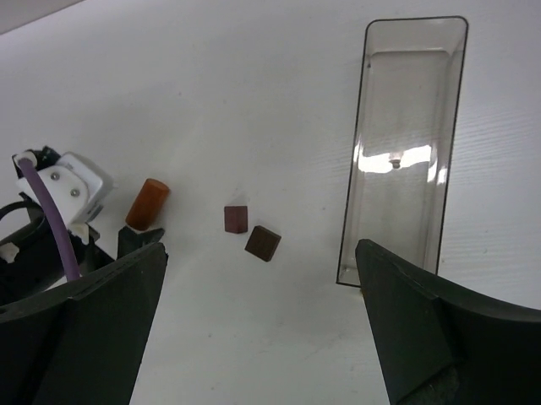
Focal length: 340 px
Compared with the jaws, the orange-brown cylinder is off to the left.
The distance between the lens and the orange-brown cylinder is 15 in.
The forward distance from the fingertips along the gripper's axis to the dark brown cube at pixel x=264, y=240 is 5 in.
